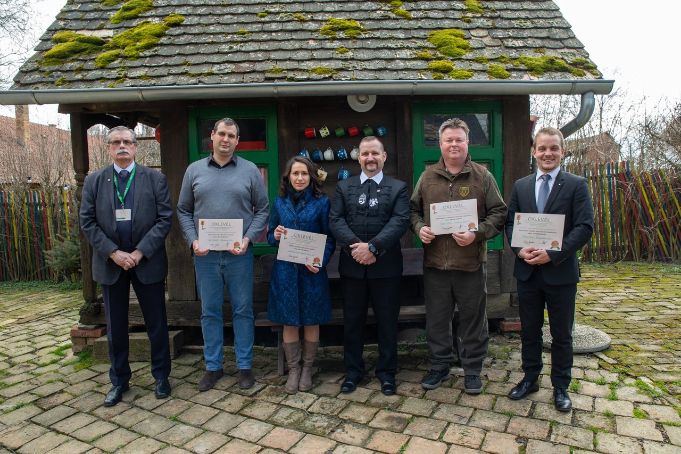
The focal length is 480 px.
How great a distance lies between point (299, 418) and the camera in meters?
3.40

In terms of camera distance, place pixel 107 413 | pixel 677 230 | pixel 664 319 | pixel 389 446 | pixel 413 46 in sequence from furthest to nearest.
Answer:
pixel 677 230, pixel 664 319, pixel 413 46, pixel 107 413, pixel 389 446

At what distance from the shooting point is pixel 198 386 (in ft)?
13.0

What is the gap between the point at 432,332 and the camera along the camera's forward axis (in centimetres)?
388

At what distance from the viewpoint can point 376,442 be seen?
3047mm

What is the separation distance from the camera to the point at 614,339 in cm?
505

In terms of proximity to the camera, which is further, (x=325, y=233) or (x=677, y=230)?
(x=677, y=230)

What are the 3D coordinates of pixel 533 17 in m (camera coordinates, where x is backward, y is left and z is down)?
(-5.23, -2.12, -2.29)

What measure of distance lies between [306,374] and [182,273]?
187cm

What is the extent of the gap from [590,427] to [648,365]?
1601mm

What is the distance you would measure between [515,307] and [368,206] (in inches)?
92.7

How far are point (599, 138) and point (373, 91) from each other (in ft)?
49.6

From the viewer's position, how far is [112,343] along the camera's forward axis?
380 centimetres

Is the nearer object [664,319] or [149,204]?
[149,204]

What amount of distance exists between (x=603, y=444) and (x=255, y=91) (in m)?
3.78

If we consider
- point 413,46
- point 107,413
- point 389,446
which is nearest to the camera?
point 389,446

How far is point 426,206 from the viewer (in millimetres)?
3844

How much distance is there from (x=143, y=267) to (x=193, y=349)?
1.50 meters

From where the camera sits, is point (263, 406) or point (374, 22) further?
point (374, 22)

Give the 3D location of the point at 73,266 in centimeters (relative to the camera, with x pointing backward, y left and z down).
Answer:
(-860, 481, 72)

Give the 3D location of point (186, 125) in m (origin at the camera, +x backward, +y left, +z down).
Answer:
(-4.95, 1.59, -1.05)

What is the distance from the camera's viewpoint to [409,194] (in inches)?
195

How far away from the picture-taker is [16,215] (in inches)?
379
